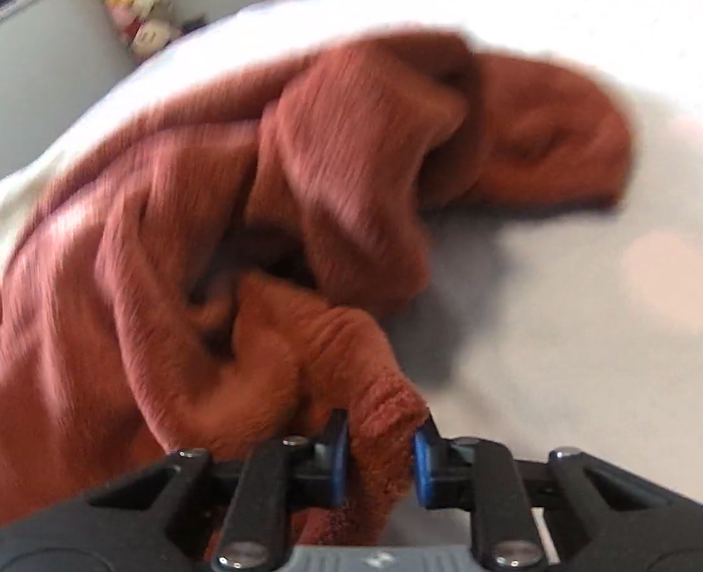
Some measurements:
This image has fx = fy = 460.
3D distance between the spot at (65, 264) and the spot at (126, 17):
2.028 m
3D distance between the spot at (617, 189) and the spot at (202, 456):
0.280 m
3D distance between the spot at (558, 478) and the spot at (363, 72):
0.160 m
